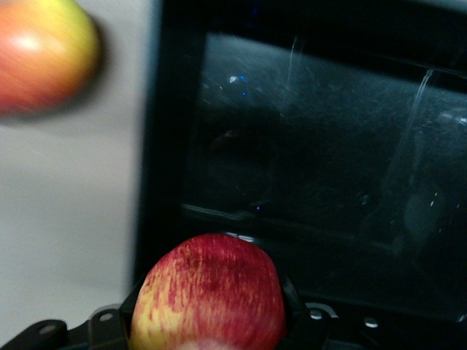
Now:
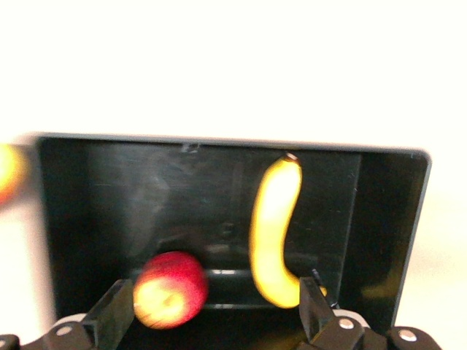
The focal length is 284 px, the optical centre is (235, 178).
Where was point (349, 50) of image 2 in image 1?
out of view
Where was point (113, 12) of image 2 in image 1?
out of view
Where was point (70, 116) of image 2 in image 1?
out of view
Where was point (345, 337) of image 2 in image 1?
on the gripper
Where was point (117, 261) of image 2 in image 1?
[208, 214]
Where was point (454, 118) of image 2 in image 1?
out of view
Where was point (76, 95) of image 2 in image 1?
out of view
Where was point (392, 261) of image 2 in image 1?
out of view
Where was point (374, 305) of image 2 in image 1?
out of view
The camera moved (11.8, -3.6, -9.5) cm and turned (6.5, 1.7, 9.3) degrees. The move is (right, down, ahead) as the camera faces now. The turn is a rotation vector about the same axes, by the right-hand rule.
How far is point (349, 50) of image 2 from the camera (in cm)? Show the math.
In image 1: out of view, so can't triangulate
Estimated depth ≈ 28.9 cm
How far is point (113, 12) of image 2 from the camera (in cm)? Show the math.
In image 1: out of view, so can't triangulate
Estimated depth ≈ 26.8 cm
